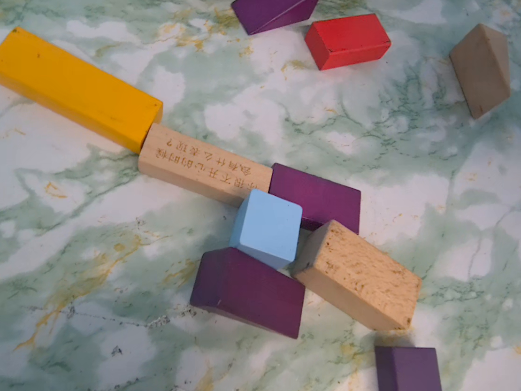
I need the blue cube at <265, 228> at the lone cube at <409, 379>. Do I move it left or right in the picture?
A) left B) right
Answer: B
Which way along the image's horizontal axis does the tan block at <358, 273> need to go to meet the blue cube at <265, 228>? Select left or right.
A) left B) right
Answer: A
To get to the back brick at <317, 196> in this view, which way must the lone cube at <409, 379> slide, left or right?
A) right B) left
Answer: B
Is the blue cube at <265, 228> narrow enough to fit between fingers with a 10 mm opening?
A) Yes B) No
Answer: B
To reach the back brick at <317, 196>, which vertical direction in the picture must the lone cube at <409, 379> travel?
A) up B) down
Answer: A
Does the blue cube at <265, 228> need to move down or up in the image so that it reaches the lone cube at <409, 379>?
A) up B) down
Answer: B
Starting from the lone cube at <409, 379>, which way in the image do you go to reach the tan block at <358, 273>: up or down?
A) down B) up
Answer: B
